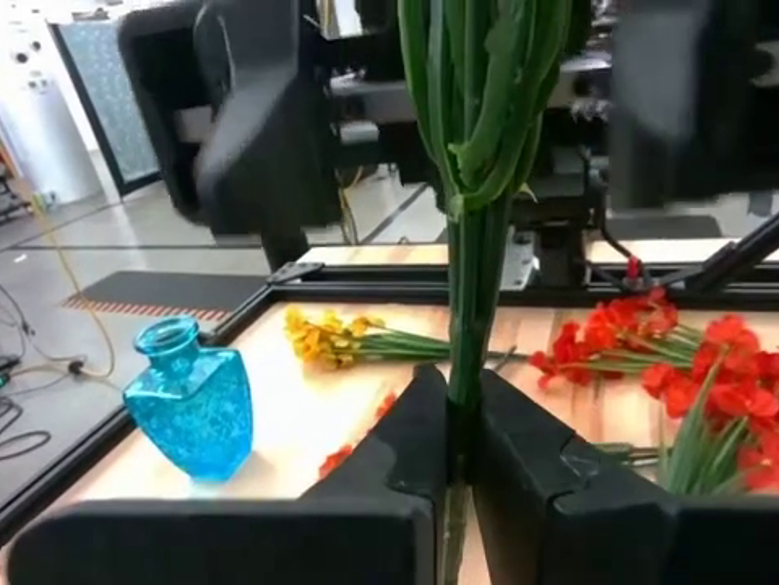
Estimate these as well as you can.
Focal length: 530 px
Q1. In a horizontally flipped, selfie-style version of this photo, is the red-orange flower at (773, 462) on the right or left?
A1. Left

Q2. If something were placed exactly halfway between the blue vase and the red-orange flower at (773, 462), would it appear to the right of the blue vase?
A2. Yes

